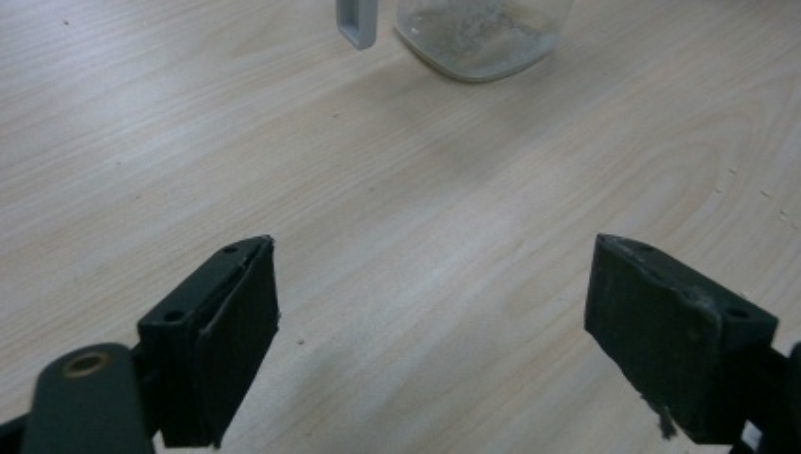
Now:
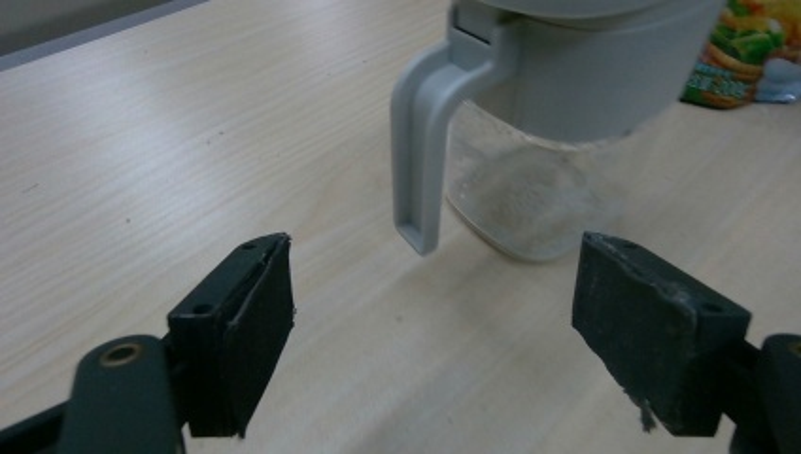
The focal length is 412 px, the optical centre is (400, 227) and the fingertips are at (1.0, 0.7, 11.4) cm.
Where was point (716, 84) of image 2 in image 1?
out of view
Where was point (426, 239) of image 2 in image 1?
[362, 35]
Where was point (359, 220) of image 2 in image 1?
[308, 40]
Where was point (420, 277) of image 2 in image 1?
[360, 86]
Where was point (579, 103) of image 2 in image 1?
out of view
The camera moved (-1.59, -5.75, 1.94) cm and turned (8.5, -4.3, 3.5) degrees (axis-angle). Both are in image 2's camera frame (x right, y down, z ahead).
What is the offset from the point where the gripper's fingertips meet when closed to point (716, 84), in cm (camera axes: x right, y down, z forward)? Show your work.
Same point in image 1: out of view, so can't triangulate
Estimated depth ~ 25.1 cm
Right of the camera ~ 19.5 cm
Down from the camera ~ -8.8 cm
From the fingertips = (right, down, depth) - fingertips = (19.5, -8.8, 25.1) - (1.0, 0.7, 11.4) = (18.5, -9.5, 13.7) cm
Between the fingers? no
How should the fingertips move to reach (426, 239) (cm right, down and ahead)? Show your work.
Same point in image 1: (362, 35)
Lens distortion: small
Corrected for the turn = (362, 35) rotated by (-8.5, 4.3, -3.5) degrees = (385, 107)
Disparity in y = 107 - 239 = -132 px
Pixels from centre = 107 - 227 = -120 px
Depth = (focal length * move down - pixels from centre * move ahead) / disparity = (412 * (-5.75) - (-120) * 1.94) / (-132) = (-2369 - (-232.8)) / (-132) = -2136.2 / (-132) = 16.2 cm
Right of the camera = (x - centre x) * depth / focal length = (426 - 400) * 16.2 / 412 = 1.0 cm
Down from the camera = (y - centre y) * depth / focal length = (239 - 227) * 16.2 / 412 = 0.5 cm
From the fingertips = (right, down, depth) - fingertips = (1.0, 0.5, 16.2) - (1.0, 0.7, 11.4) = (0.0, -0.2, 4.8) cm
Between the fingers? no
